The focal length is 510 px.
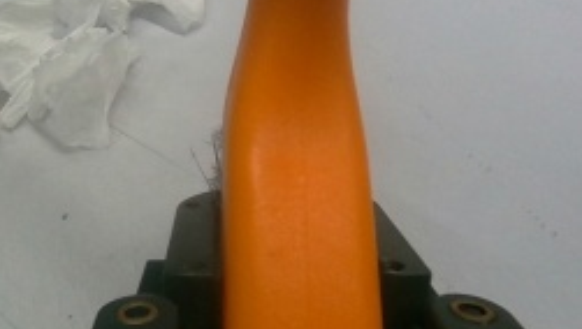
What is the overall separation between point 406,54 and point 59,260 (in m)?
0.188

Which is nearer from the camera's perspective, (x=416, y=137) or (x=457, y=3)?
(x=416, y=137)

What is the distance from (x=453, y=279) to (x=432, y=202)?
1.30 inches

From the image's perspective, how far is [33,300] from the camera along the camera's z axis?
0.589 ft

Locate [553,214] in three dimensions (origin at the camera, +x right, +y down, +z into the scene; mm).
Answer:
(100, 20, 207)

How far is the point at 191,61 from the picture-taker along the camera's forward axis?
0.848 ft

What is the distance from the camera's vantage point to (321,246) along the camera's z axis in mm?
76

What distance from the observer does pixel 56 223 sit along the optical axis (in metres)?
0.200

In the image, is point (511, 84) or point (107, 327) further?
point (511, 84)

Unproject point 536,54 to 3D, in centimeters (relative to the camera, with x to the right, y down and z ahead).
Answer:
(11.6, -5.2, 26.0)

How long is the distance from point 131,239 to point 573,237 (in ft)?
0.558

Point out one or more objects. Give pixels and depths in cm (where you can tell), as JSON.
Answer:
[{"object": "paper", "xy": [52, 40]}, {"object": "handle", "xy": [300, 249], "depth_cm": 7.5}]

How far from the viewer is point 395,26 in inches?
10.75

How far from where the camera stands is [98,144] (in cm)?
22.4

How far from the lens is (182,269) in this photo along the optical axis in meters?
0.077

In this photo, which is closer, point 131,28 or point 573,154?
point 573,154

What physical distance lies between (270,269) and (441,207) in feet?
0.485

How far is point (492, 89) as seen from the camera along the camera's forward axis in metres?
0.247
